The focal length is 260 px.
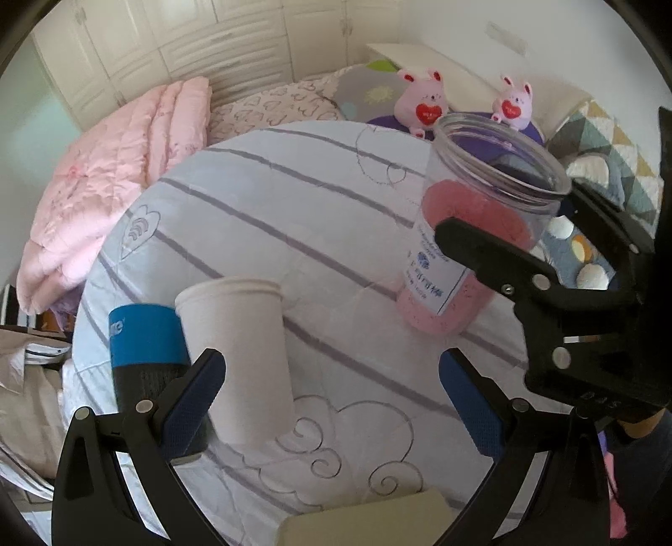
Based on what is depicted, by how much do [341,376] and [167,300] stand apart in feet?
0.535

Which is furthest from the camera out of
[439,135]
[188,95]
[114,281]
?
[188,95]

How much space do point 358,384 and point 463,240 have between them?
0.405 feet

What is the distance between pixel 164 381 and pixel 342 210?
0.196 meters

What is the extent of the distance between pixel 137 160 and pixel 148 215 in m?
0.591

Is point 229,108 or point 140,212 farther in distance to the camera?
point 229,108

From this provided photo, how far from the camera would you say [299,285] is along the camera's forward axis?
200mm

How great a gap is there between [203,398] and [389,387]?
126 millimetres

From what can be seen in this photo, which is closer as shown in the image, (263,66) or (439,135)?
(439,135)

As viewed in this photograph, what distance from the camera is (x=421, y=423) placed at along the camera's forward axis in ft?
0.504

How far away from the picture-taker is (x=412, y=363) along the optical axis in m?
0.172

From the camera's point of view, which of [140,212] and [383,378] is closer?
[383,378]

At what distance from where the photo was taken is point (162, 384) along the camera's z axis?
0.420 feet

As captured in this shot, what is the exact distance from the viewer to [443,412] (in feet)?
0.509

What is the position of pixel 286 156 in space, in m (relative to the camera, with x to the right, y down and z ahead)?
(-0.048, -0.131, 0.259)

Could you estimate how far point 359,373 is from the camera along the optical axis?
172mm

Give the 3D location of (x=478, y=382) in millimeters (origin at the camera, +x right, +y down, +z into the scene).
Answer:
(53, 38, 76)

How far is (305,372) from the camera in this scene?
174mm

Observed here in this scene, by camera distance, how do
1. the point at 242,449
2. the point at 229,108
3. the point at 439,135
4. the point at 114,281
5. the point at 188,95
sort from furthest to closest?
the point at 229,108
the point at 188,95
the point at 114,281
the point at 242,449
the point at 439,135

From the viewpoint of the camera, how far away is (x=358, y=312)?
190mm

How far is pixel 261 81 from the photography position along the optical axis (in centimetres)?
133.1

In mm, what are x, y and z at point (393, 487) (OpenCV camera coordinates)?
(45, 150, 134)

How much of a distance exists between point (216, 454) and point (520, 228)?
233 millimetres
